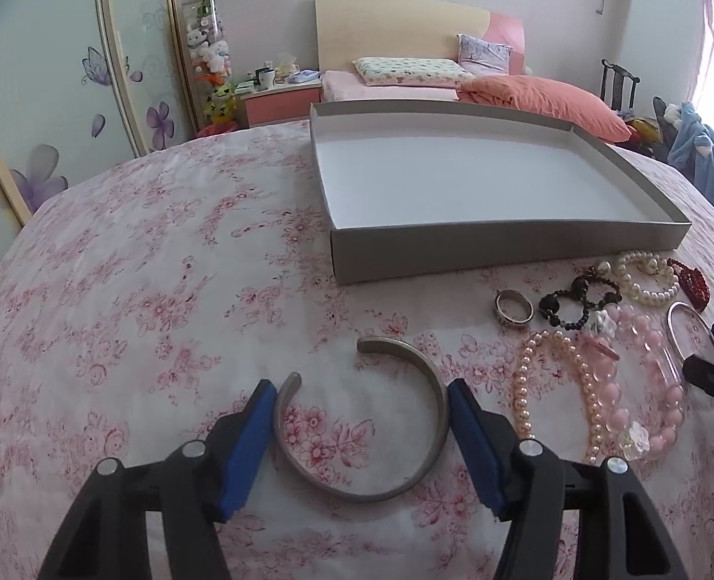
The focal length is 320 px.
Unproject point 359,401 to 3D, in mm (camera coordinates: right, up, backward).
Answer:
(1, -44, -121)

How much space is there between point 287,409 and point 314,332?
1.49 inches

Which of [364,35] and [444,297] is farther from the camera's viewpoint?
[364,35]

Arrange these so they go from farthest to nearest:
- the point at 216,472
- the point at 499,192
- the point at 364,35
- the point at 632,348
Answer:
the point at 364,35 > the point at 499,192 > the point at 632,348 > the point at 216,472

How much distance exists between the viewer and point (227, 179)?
0.24 metres

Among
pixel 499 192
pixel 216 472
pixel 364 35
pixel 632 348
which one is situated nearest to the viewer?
pixel 216 472

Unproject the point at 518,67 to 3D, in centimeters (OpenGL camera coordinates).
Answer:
(117.2, 167.1, -171.9)

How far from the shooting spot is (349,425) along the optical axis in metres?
0.11

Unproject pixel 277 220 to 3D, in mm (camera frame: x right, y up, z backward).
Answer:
(-51, 45, -197)

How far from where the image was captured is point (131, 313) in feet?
0.49

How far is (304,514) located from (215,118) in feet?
7.07

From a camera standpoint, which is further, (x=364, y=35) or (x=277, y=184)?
(x=364, y=35)

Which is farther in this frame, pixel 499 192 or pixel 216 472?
pixel 499 192

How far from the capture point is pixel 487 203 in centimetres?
20.8

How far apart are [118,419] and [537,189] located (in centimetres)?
32.2

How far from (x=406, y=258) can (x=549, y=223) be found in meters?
0.08

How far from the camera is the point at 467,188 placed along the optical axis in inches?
8.71

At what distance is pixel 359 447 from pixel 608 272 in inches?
7.11

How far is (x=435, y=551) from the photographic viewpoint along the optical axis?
8.0 centimetres

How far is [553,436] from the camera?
0.343 ft

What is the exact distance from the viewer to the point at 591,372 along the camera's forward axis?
11.8cm

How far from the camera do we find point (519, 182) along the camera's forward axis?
0.23 metres
